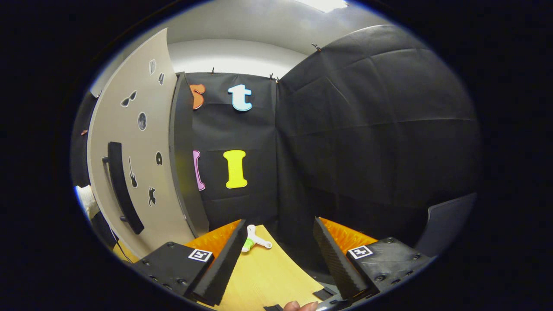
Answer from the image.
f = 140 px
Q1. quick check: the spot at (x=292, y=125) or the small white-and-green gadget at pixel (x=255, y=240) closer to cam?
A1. Should be the small white-and-green gadget at pixel (x=255, y=240).

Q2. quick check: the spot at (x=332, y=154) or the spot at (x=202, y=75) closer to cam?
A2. Should be the spot at (x=332, y=154).

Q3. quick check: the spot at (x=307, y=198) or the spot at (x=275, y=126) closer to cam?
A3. Should be the spot at (x=307, y=198).

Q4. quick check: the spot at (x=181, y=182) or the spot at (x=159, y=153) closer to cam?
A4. Should be the spot at (x=159, y=153).

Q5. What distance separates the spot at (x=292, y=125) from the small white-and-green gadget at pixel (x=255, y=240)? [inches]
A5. Around 33.5 inches.

